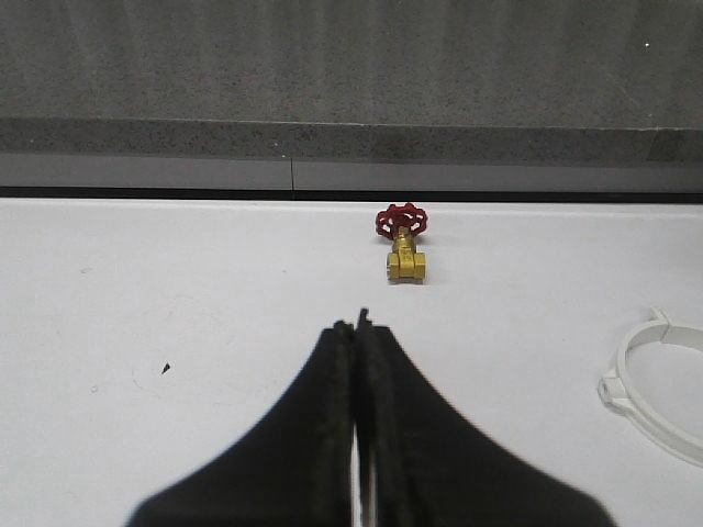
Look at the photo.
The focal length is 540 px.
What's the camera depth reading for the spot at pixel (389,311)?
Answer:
Roughly 47.3 centimeters from the viewpoint.
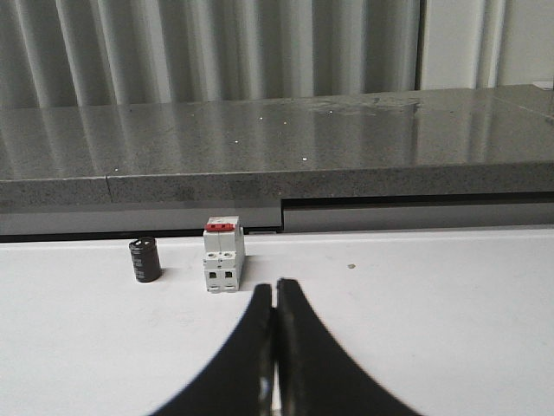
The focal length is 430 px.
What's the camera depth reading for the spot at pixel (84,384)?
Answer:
Roughly 36.0 centimeters from the viewpoint.
